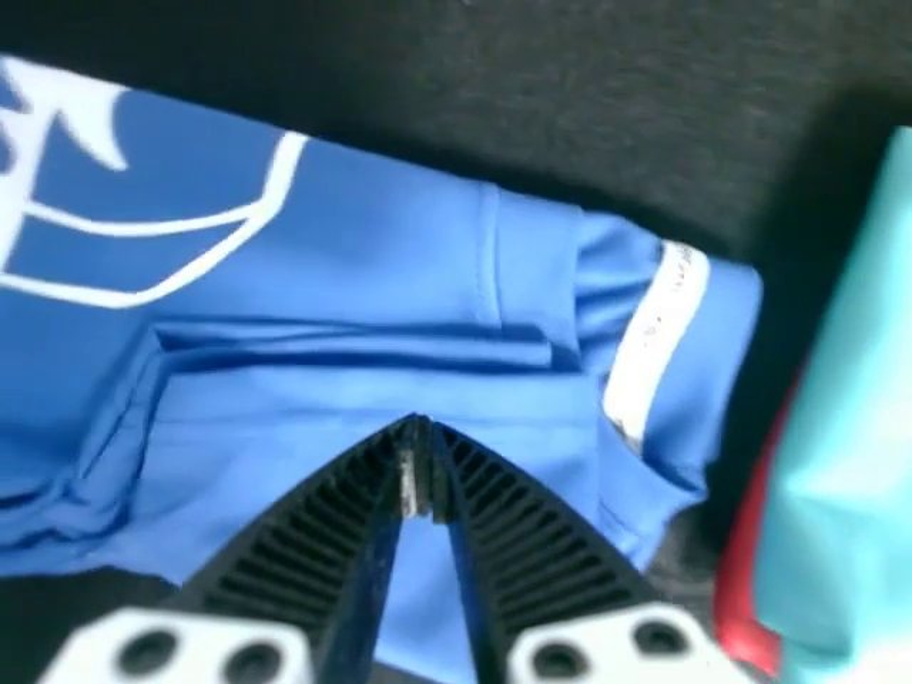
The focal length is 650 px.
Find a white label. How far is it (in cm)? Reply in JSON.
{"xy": [660, 321], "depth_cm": 16.1}
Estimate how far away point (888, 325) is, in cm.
13.7
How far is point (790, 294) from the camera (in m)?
0.169
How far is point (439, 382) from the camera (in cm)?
16.0
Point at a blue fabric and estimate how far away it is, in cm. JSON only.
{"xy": [191, 364], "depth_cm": 16.6}
